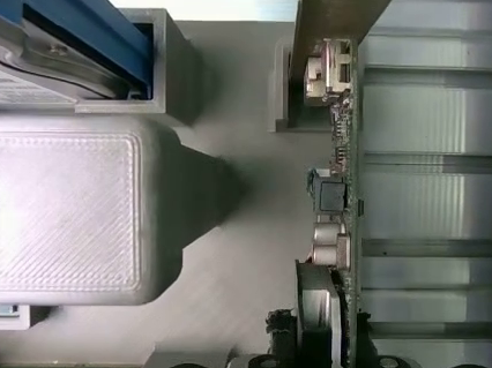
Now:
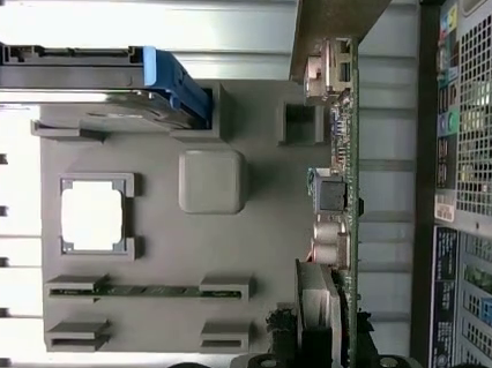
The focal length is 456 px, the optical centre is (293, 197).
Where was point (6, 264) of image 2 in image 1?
out of view
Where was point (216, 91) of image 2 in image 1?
[160, 29]
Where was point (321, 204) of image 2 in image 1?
moved
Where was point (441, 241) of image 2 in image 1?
out of view
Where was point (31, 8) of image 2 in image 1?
out of view
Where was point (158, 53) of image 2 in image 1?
out of view
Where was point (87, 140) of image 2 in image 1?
out of view
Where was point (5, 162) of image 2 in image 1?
out of view
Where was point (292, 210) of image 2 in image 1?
[299, 239]
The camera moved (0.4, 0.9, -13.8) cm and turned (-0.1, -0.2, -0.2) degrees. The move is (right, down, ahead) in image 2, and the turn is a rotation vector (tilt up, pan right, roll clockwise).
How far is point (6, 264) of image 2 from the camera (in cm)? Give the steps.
Same point in image 1: out of view, so can't triangulate
Depth ≈ 35.3 cm
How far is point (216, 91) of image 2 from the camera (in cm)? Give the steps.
Same point in image 1: (160, 29)
Lens distortion: small
With the camera's turn undone = (160, 29) rotated by (0.1, 0.2, 0.2) degrees = (162, 28)
Shift in y = 28 - 91 = -63 px
Pixels from centre = 28 - 197 = -169 px
Depth = (focal length * move down - pixels from centre * move ahead) / shift = (456 * 0.9 - (-169) * (-13.8)) / (-63) = (410.4 - 2332.2) / (-63) = -1921.8 / (-63) = 30.5 cm
